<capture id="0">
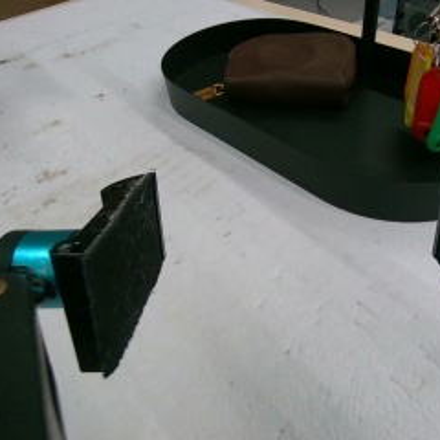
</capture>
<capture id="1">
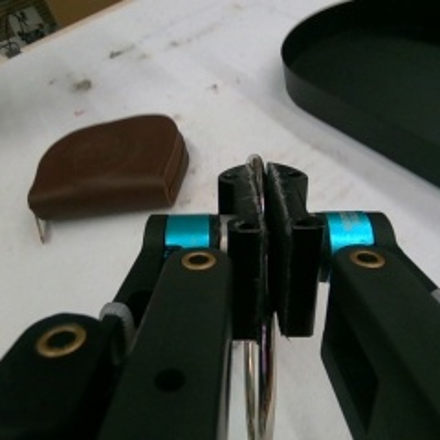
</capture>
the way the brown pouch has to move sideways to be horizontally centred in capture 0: left.
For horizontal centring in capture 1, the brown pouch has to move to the right.
